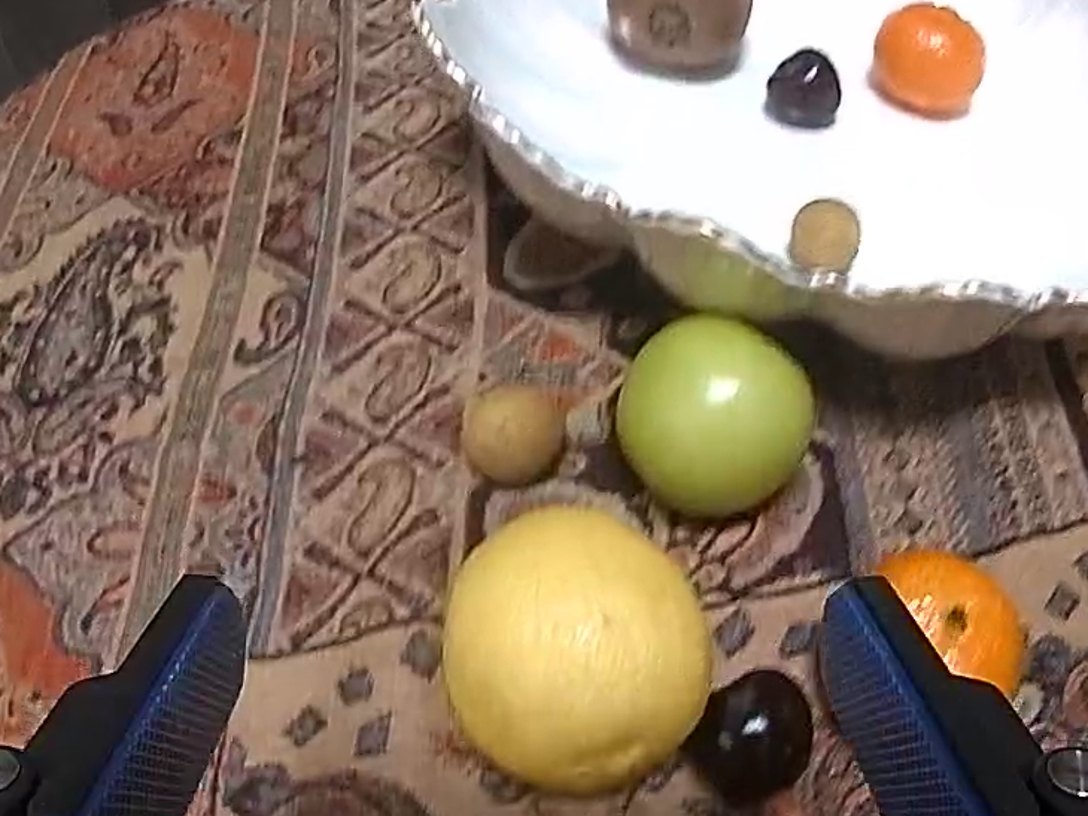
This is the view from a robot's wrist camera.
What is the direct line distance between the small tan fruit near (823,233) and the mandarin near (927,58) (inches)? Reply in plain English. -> Roughly 4.2 inches.
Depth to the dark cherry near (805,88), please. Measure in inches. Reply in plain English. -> It's about 12.1 inches away.
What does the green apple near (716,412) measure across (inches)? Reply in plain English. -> I'd say 1.9 inches.
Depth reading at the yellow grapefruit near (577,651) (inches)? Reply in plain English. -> Approximately 6.3 inches.
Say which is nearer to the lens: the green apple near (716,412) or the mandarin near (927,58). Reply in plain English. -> The green apple, I think.
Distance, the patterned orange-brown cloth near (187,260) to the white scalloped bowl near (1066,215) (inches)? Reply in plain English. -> Roughly 12.1 inches in a straight line.
